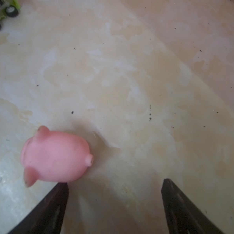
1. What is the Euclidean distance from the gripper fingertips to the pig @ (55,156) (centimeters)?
4.7
